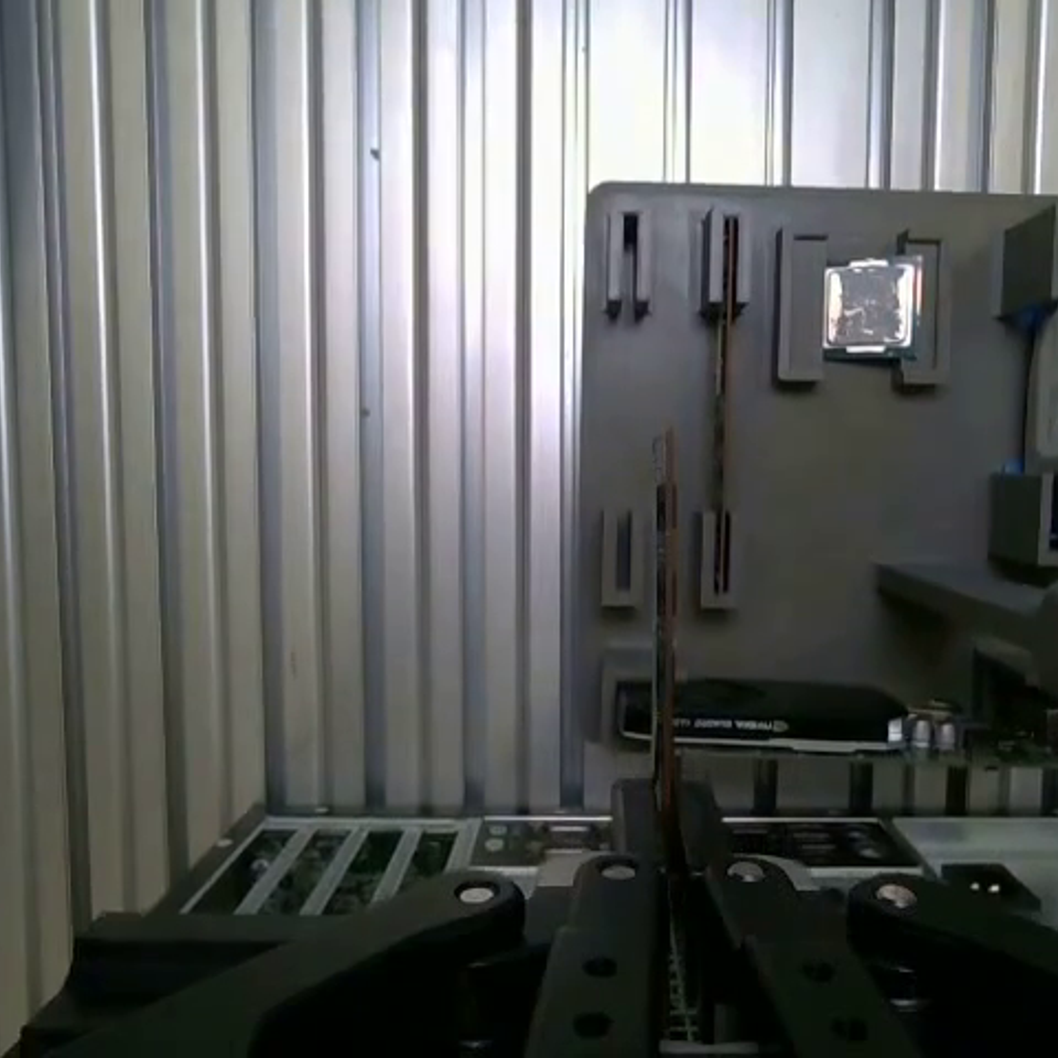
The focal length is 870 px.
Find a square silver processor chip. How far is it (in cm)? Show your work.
Position in the image: (871, 296)
Endpoints: (872, 258), (872, 353)
Apparent size = 353 − 258 = 95 px
True size ≈ 3.5 cm
Depth = focal length × true size ÷ apparent size = 870 × 3.5 ÷ 95 = 32.1 cm
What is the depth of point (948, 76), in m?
0.331
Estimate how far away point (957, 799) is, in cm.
35.5
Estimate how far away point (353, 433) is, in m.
0.337
